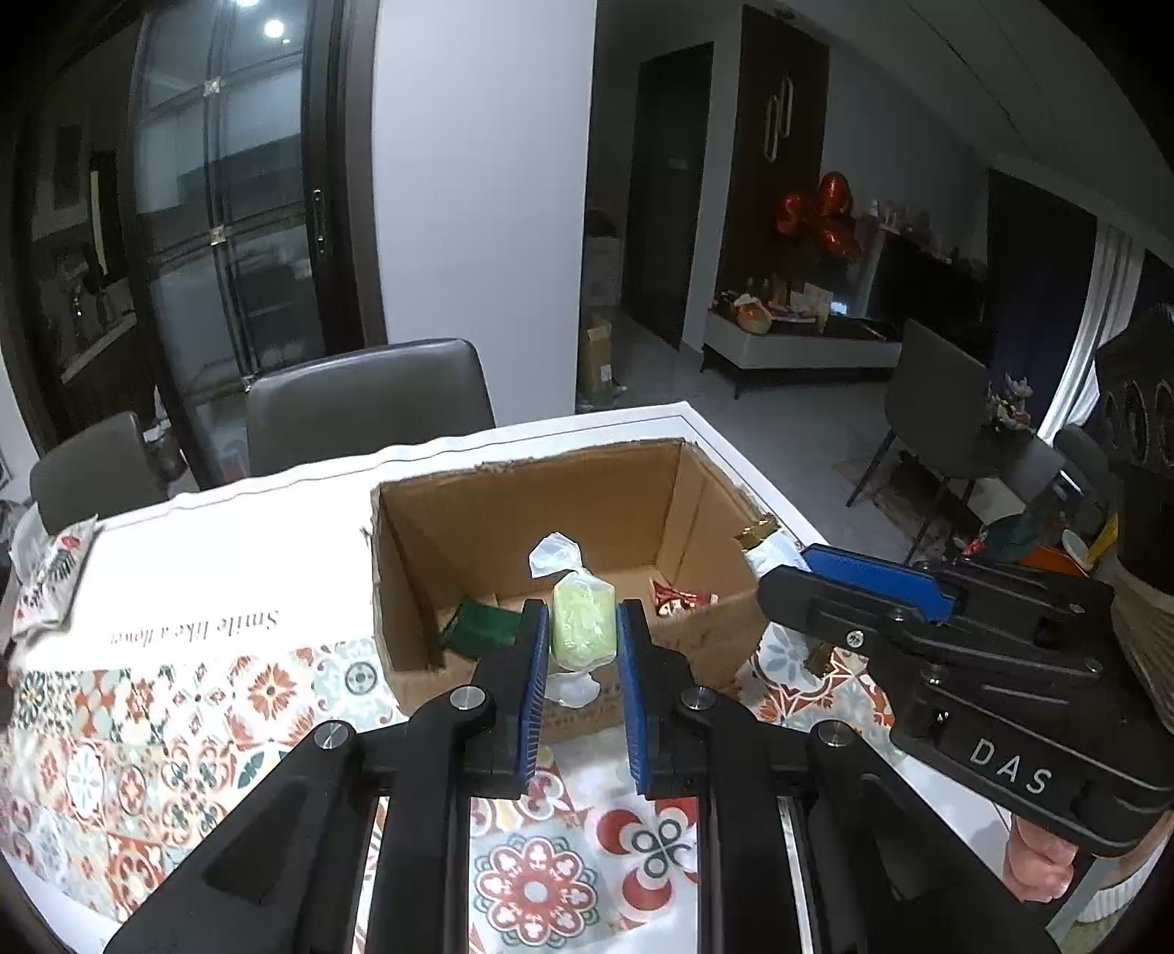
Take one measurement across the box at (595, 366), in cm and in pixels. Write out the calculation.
True span ~ 30.8 cm
Edges: (595, 312), (595, 399)
Apparent span = 399 - 312 = 87 px
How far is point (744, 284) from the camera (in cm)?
223.8
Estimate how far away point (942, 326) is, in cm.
268.9
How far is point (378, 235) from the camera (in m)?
0.960
